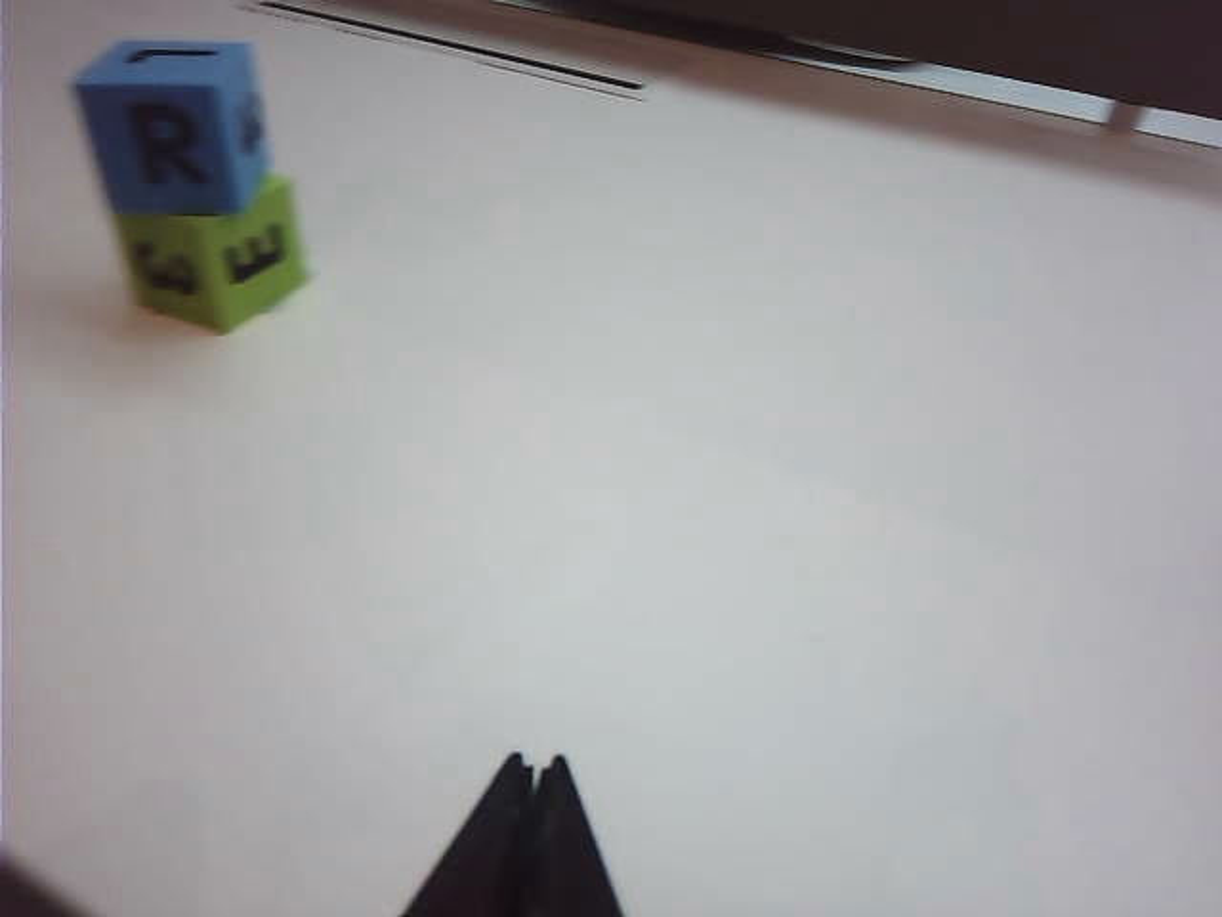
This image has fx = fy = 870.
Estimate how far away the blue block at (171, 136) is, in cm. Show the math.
Real span ≈ 6.4 cm
Edge pixels: (171, 42), (171, 213)
Apparent span = 213 − 42 = 171 px
Distance from the camera = focal length × real span / apparent span = 870 × 6.4 / 171 = 32.6 cm
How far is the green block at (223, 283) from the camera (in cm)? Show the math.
Real span ≈ 4.6 cm
Edge pixels: (206, 215), (234, 325)
Apparent span = √((234 − 206)² + (325 − 215)²) = 114 px
Distance from the camera = focal length × real span / apparent span = 870 × 4.6 / 114 = 35.1 cm
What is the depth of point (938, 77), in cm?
69.6
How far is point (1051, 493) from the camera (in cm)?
31.5
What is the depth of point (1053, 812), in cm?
22.1
